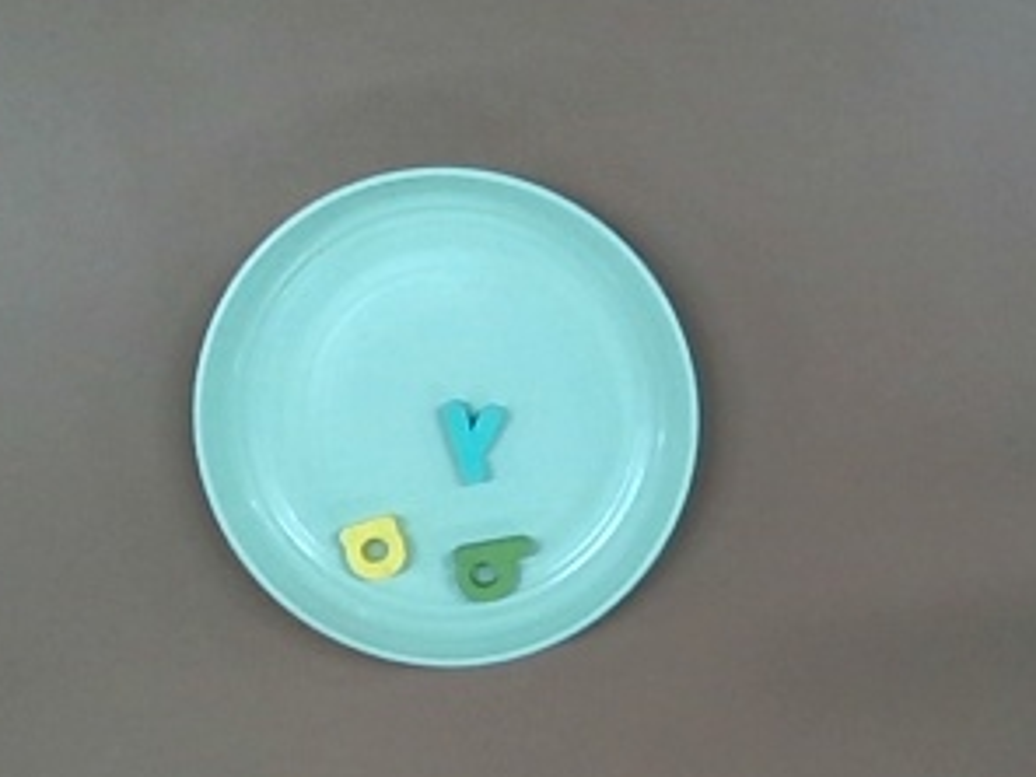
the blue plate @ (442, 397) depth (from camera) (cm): 54.9
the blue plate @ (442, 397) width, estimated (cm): 19.8
